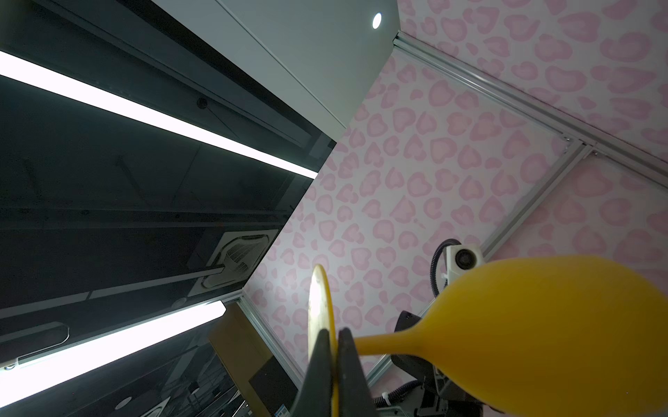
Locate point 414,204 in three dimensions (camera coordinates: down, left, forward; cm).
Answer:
(-1.5, -25.1, 71.4)

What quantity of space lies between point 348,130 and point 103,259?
2.605m

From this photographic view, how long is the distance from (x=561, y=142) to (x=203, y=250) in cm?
296.0

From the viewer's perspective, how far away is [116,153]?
195.5 cm

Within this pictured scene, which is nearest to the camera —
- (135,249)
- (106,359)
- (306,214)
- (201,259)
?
(106,359)

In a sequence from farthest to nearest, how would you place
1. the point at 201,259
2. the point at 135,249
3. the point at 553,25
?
the point at 201,259
the point at 135,249
the point at 553,25

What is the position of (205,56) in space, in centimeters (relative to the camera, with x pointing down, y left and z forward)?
(-110.7, 97.1, 179.6)

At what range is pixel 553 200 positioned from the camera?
57.4 cm

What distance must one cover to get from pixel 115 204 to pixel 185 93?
1074 mm

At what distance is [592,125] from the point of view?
522 mm

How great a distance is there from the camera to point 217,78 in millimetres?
1943

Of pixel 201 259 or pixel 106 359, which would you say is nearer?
pixel 106 359

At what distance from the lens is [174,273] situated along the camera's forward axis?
2.351 m

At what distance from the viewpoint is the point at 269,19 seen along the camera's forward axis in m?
1.500

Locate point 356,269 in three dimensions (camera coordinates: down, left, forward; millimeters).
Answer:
(187, -83, 782)

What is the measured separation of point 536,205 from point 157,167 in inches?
110.17

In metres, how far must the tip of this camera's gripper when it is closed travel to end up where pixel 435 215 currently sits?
0.667

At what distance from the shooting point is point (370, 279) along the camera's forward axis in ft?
2.494

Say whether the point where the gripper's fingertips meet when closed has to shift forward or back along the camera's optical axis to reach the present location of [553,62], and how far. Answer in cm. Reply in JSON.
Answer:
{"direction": "forward", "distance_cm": 37.2}

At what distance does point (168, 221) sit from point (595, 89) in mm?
2559

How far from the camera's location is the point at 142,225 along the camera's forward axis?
1.901 meters

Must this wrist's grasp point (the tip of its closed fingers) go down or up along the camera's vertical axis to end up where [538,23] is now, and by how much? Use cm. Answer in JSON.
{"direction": "up", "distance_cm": 36.9}

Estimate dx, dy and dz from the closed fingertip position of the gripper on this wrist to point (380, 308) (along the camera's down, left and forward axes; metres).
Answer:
(0.242, -0.156, 0.646)

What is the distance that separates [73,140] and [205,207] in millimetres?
1051

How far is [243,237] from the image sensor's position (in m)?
2.831

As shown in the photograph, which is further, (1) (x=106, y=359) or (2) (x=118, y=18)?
(2) (x=118, y=18)

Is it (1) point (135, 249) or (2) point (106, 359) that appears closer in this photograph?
(2) point (106, 359)
